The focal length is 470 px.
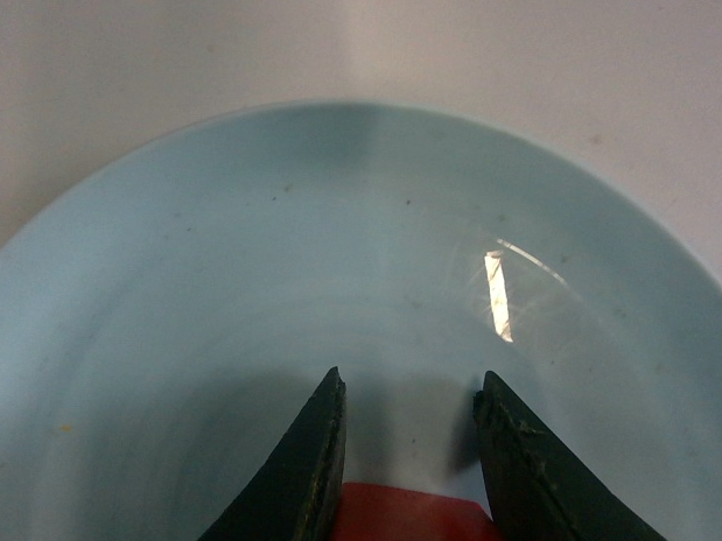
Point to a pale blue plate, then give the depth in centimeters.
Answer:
(221, 283), 11.3 centimeters

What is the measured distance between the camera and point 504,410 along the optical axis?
0.266 ft

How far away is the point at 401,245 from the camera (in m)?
0.11

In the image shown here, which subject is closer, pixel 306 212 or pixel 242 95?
pixel 306 212

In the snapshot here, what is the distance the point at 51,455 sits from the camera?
0.10 metres

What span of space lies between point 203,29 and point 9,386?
0.11 m

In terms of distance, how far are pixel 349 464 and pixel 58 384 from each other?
69 mm

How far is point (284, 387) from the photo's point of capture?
0.11m

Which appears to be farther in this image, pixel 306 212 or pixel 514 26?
pixel 514 26

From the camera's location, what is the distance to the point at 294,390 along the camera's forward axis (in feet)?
0.35

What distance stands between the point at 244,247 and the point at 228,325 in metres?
0.02

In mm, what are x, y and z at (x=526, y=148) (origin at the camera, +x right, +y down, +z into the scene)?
(37, -28, 105)

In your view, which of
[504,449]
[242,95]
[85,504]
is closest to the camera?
[504,449]

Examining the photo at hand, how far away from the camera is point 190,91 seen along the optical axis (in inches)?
5.36

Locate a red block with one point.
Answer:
(406, 521)

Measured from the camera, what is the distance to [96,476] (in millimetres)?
104

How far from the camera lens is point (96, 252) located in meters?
0.10

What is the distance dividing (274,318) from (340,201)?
0.03 m

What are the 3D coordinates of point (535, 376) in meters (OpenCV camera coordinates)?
(0.040, 0.024, 0.106)
